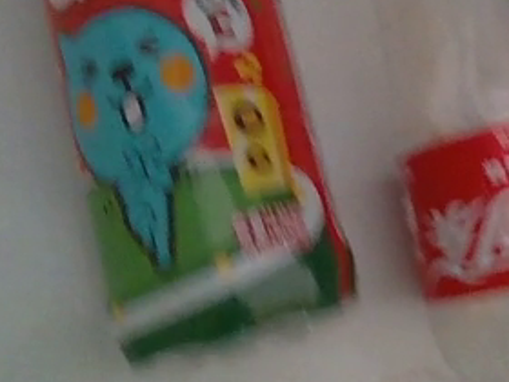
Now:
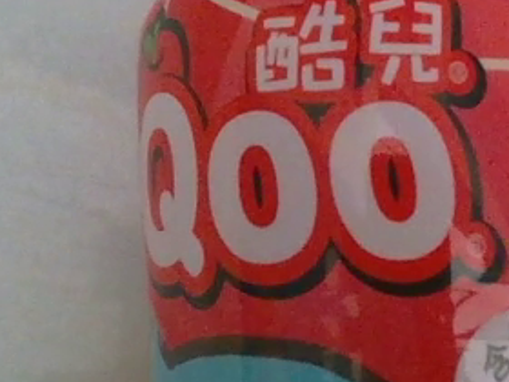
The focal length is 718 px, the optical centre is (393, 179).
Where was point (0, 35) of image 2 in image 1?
out of view
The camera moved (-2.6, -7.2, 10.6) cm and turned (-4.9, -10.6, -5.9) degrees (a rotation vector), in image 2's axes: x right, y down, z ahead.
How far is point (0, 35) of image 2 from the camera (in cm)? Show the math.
Match in image 1: out of view, so can't triangulate
Depth ~ 10.7 cm
